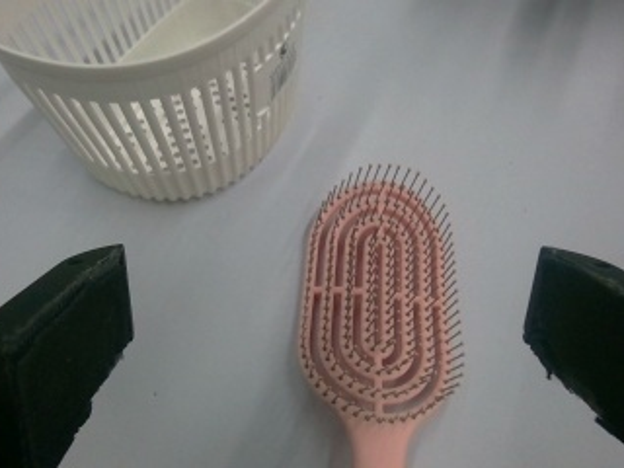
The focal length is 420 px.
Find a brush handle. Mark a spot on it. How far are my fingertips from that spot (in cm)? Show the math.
Where the fingertips would meet: at (329, 258), depth ≈ 11.2 cm
Brush handle: at (377, 439), depth ≈ 16.5 cm
Ahead = object depth - fingertip depth = 16.5 - 11.2 = 5.3 cm
Right of the fingertips ≈ 2.4 cm
Down from the fingertips ≈ 7.4 cm
Total distance = √(ahead² + right² + down²) = √(5.3² + 2.4² + 7.4²) = 9.4 cm
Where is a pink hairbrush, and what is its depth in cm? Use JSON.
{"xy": [381, 346], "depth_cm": 18.9}
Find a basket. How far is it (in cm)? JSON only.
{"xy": [156, 78], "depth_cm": 15.7}
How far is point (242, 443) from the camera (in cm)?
18.4
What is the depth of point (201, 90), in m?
0.172
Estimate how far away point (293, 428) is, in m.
0.187
